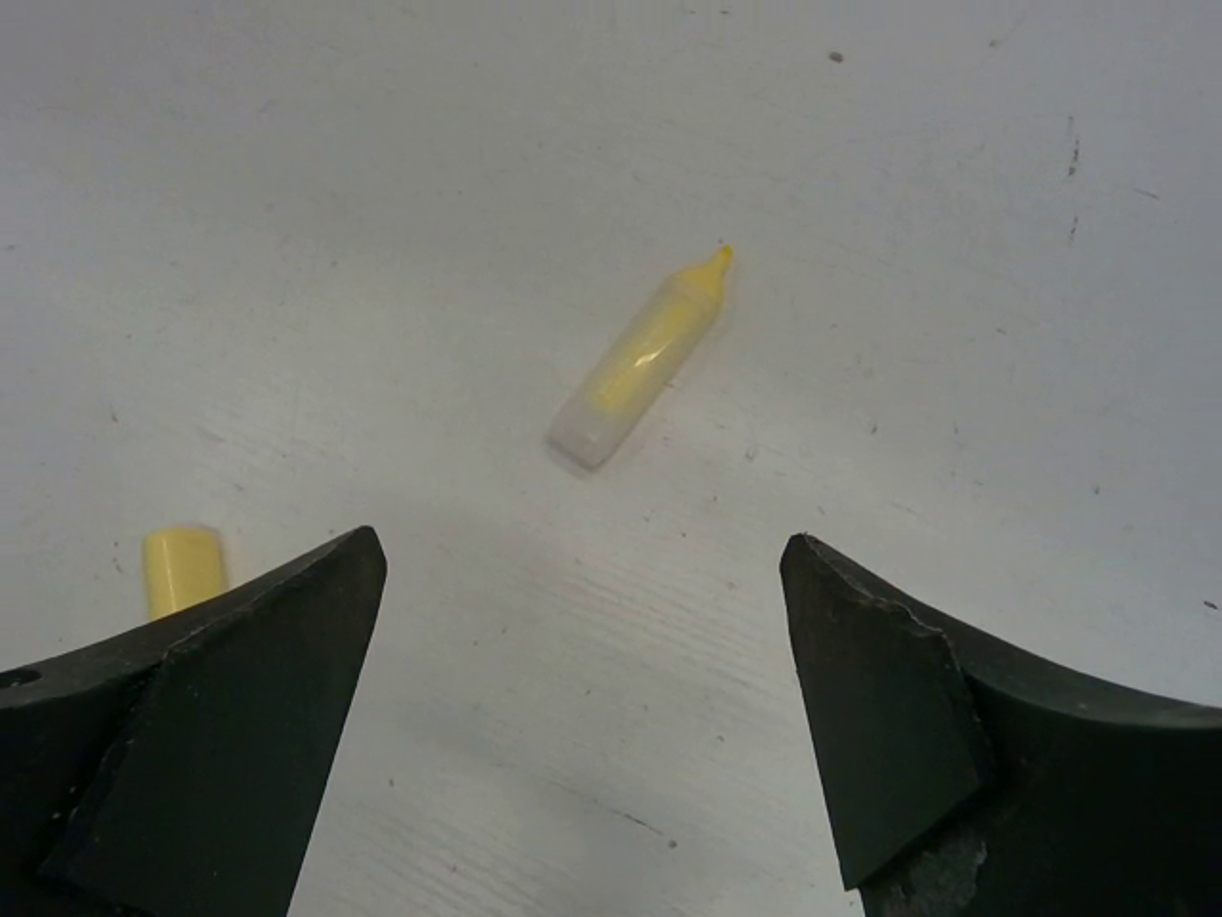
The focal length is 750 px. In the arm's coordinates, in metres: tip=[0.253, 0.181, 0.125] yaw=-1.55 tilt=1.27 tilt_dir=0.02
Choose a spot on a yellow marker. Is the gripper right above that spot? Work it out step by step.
Yellow marker: pixel (631, 377)
Spot straight below the gripper: (596, 639)
Gap right in the image ≈ 0.011 m
Gap up in the image ≈ 0.091 m
Image right, in the arm's axes = (cos(yaw), sin(yaw)) = (cos(-1.55), sin(-1.55)) = (0.021, -1.000)
Image up, in the arm's axes = (-sin(yaw), cos(yaw)) = (1.000, 0.021)
Move = gap right · image right + gap up · image up = 0.011 · (0.021, -1.000) + 0.091 · (1.000, 0.021) = (0.091, -0.009) m
New position = tip + move = (0.253, 0.181) + (0.091, -0.009) = (0.344, 0.172) m
Distance to move = √(0.091² + (-0.009)²) = 0.091 m
Lined up (within 0.02 m)? 0.091 ≥ 0.02, so no
